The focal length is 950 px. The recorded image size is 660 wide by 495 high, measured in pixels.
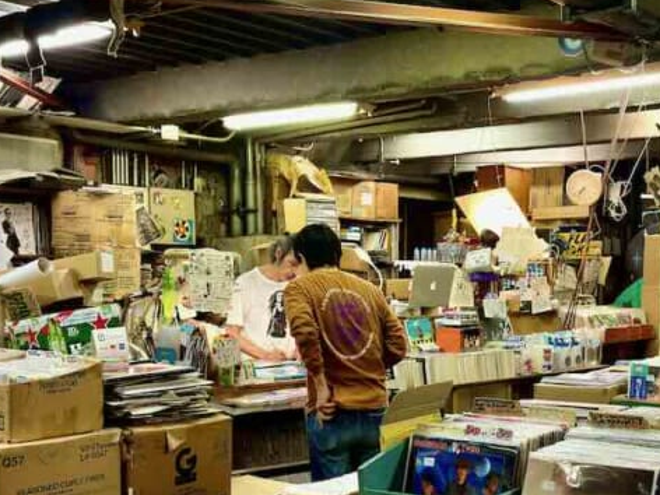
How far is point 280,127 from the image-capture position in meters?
9.98

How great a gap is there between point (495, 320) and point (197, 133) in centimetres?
492

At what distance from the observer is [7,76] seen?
8480 mm

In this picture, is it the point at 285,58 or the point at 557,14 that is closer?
the point at 557,14

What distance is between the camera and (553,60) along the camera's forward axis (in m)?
6.69

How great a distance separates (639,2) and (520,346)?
204 centimetres

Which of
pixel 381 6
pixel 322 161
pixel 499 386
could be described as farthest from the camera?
pixel 322 161

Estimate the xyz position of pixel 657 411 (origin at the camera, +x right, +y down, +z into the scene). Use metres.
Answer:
(0.91, 0.45, 2.52)

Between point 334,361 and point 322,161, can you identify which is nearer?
point 334,361

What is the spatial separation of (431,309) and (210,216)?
5033mm

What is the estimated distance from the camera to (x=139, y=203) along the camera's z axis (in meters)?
9.40

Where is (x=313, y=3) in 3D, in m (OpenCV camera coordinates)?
(-0.06, -1.16, 4.71)

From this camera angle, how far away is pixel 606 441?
6.85 feet

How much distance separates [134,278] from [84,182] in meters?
0.96

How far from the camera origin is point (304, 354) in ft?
13.0

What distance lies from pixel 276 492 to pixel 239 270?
626 centimetres

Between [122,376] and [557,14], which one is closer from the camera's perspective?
[122,376]

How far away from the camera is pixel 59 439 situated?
308 cm

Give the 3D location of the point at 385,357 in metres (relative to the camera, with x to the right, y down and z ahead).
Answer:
(0.24, 0.48, 4.11)

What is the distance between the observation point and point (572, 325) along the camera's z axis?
6837 millimetres

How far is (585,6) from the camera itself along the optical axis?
16.2ft

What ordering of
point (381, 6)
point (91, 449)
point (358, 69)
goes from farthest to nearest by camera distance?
point (358, 69) > point (381, 6) > point (91, 449)

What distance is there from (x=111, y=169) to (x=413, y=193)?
4659 mm
